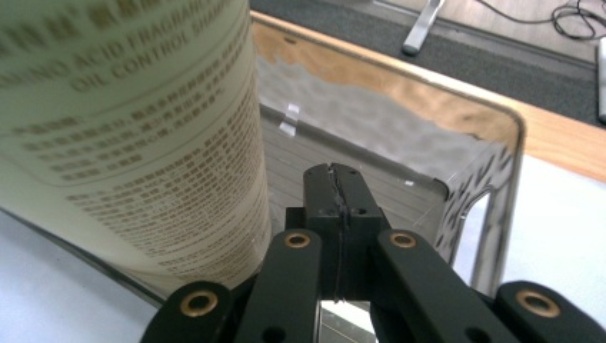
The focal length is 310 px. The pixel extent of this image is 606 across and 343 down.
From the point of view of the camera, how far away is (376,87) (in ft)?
0.600

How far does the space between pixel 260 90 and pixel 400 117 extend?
0.107m

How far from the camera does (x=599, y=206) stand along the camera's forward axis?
216 mm

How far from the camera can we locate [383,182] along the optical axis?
0.216 metres

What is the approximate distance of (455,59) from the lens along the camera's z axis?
4.055ft

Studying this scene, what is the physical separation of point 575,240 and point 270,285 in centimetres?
23.5

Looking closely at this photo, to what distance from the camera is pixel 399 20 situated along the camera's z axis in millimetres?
1345

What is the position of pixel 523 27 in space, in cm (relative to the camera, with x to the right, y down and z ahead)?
(98.0, -63.4, 136.4)

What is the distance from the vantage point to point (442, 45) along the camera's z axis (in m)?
1.275

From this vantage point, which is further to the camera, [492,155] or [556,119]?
[556,119]

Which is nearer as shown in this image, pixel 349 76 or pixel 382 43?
pixel 349 76

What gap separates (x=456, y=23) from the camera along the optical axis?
1354 mm

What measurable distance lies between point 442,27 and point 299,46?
55.40 inches

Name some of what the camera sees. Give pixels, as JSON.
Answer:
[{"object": "green bottle", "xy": [129, 122]}]

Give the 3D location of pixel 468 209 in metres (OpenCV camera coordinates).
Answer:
(0.091, 0.021, 0.170)

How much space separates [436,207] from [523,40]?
1519 mm

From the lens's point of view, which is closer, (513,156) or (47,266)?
(513,156)

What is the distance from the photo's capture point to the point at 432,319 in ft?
0.164
